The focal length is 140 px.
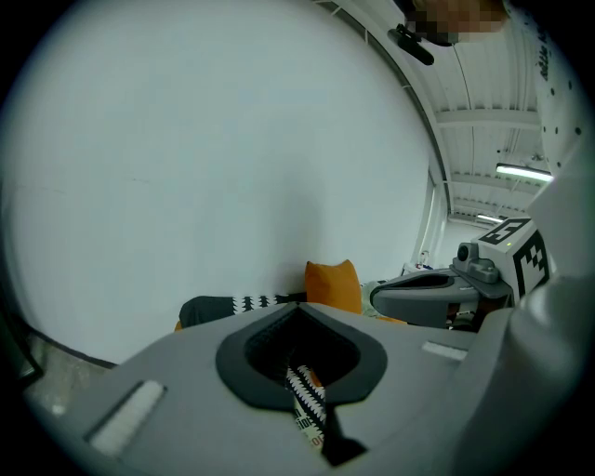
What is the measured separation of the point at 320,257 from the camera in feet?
2.120

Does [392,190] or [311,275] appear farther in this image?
[392,190]

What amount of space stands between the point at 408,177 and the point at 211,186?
1.417m

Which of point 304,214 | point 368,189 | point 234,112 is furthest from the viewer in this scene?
point 368,189

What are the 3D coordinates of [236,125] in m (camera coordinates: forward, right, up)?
(0.355, -0.190, 0.347)

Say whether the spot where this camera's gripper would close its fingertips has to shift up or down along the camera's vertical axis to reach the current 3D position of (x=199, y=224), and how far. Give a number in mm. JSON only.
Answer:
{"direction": "up", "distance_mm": 85}

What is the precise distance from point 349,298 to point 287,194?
491 millimetres

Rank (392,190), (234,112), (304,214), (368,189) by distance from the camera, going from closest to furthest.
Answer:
(234,112), (304,214), (368,189), (392,190)

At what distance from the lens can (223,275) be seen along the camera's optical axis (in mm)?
446

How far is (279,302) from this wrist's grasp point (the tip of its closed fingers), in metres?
0.492

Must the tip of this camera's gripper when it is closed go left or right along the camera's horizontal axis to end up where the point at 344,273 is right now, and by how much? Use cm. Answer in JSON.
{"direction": "right", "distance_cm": 20.3}

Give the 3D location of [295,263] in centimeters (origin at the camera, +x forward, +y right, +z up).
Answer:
(58.5, -0.8, -12.2)

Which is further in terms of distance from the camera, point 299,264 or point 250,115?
point 299,264

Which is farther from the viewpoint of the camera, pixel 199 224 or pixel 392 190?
pixel 392 190

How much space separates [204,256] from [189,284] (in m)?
0.121

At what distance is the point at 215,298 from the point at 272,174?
481 millimetres

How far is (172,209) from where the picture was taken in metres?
0.326

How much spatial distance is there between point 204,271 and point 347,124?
2.890ft

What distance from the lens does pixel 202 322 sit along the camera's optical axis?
365mm

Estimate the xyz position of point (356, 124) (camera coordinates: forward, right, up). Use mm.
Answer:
(587, 311, 580)

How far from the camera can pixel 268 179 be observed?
0.454 meters

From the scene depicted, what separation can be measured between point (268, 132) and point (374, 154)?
24.89 inches

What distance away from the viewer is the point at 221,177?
14.91 inches

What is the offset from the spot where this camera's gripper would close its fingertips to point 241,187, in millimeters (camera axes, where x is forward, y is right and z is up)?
(306, -186, 205)

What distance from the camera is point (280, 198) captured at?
0.491 m

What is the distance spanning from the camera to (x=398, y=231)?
103.1 centimetres

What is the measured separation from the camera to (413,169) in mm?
1017
